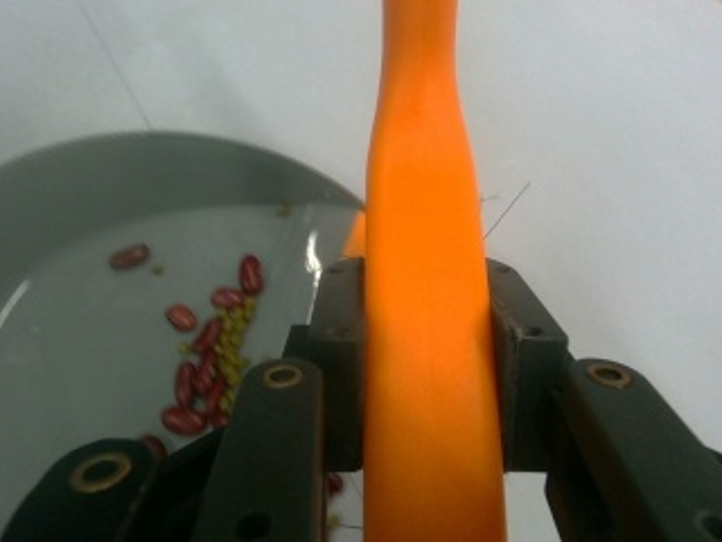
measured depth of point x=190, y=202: 210 mm
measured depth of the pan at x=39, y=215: 187 mm
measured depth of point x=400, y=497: 73 mm
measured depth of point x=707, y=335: 186 mm
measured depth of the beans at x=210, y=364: 184 mm
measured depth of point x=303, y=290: 196 mm
